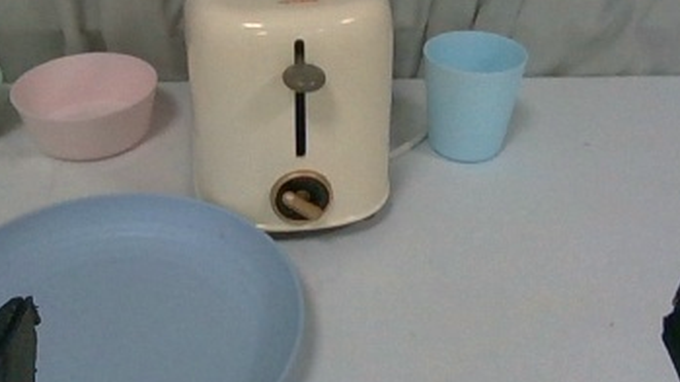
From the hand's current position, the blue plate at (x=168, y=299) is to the left.
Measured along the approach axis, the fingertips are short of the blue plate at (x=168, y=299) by 0.284 m.
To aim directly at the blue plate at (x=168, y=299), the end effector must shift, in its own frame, down.
